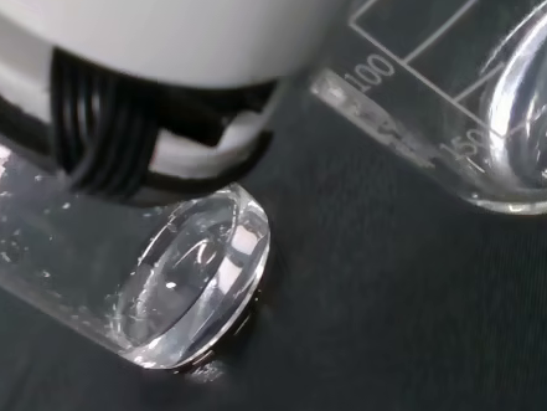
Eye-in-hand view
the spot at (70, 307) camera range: 20.9 cm
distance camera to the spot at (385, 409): 15.8 cm
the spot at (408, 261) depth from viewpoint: 18.2 cm
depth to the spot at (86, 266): 20.8 cm
